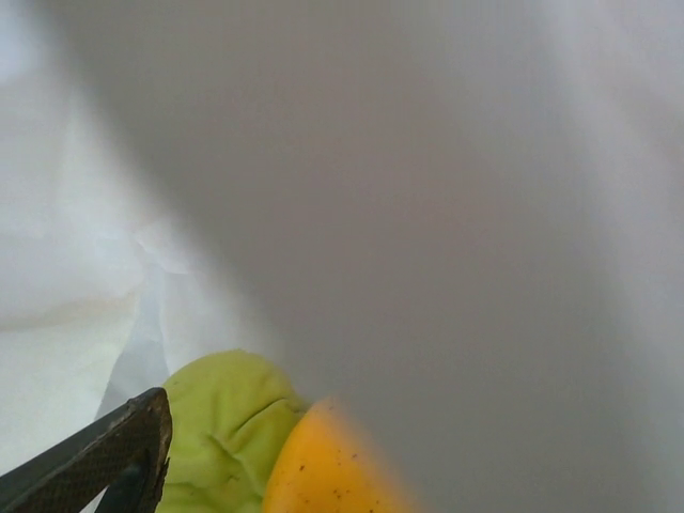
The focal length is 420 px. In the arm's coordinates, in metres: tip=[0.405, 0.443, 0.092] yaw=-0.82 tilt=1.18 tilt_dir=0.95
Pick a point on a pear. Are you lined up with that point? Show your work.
Pear: pixel (219, 428)
Spot straight below the gripper: (448, 478)
Offset right in the image ≈ -0.062 m
Offset up in the image ≈ 0.010 m
Image right, in the arm's axes = (cos(yaw), sin(yaw)) = (cos(-0.82), sin(-0.82)) = (0.682, -0.731)
Image up, in the arm's axes = (-sin(yaw), cos(yaw)) = (0.731, 0.682)
Move = offset right * image right + offset up * image up = -0.062 * (0.682, -0.731) + 0.010 * (0.731, 0.682) = (-0.035, 0.052) m
Target = tip + move = (0.405, 0.443) + (-0.035, 0.052) = (0.370, 0.495) m
Length of the move = sqrt((-0.035)^2 + 0.052^2) = 0.063 m
Lined up (within 0.02 m)? 0.063 >= 0.02, so no
